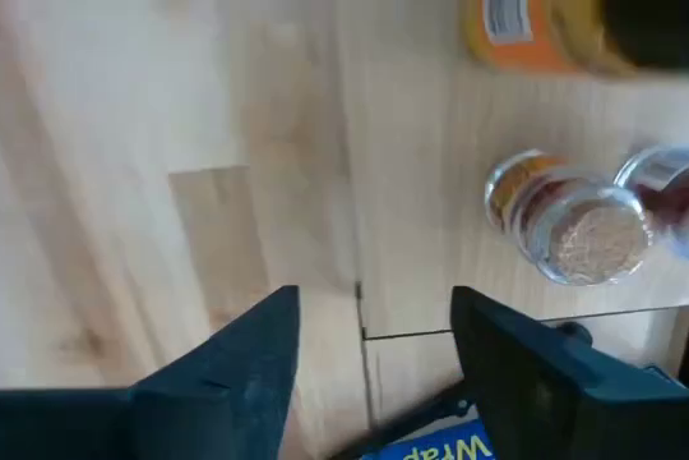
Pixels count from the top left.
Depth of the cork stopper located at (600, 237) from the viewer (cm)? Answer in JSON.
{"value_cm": 13.6}
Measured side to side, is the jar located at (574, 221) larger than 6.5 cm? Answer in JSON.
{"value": false}
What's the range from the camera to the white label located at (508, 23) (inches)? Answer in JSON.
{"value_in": 4.7}
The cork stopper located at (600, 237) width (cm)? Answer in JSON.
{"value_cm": 3.3}
